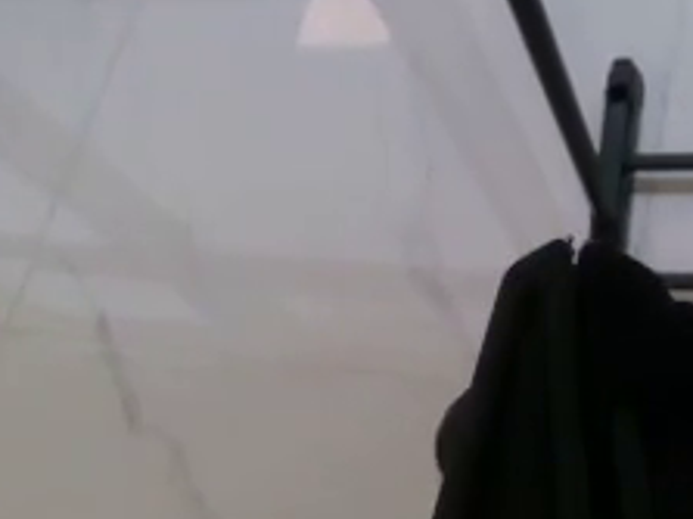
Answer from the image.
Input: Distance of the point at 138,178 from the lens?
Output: The camera is 53.7 in from the point at 138,178.
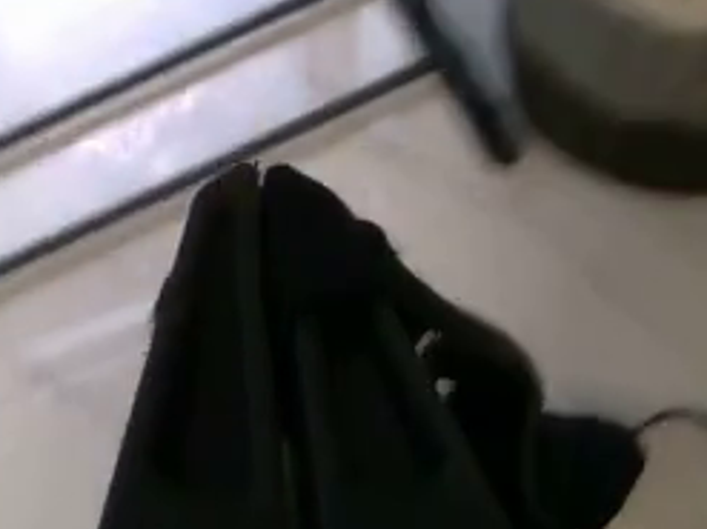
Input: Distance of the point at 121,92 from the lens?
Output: The camera is 40.2 in from the point at 121,92.
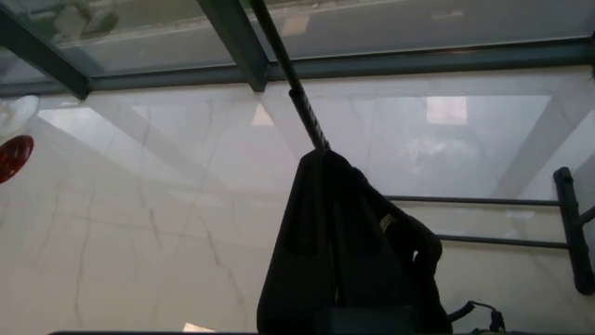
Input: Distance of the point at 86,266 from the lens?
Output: The camera is 57.5 in from the point at 86,266.
